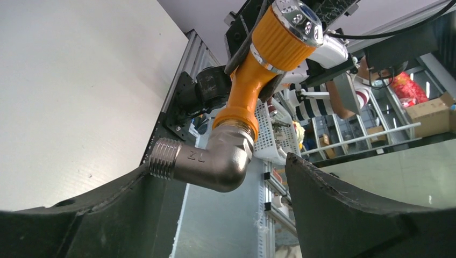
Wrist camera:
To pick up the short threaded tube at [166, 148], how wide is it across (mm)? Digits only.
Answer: 12
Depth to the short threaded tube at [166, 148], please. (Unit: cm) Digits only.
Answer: 11.1
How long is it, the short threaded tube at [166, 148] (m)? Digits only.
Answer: 0.019
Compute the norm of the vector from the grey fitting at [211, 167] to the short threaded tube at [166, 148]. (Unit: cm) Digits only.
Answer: 2.4
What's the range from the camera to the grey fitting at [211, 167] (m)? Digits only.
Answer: 0.109
